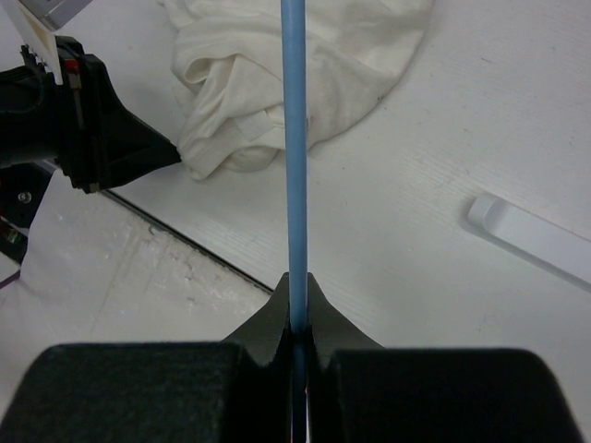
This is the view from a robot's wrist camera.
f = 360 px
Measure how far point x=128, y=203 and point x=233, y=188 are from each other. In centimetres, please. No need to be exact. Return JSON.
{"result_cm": 12}
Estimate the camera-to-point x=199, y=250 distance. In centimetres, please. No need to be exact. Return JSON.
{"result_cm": 37}
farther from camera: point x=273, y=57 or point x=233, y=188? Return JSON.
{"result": "point x=233, y=188"}
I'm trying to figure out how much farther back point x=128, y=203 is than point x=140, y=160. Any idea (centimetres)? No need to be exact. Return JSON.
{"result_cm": 8}
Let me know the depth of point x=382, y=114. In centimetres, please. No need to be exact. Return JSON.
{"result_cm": 33}
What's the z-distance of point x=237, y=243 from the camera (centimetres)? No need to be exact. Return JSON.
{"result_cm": 36}
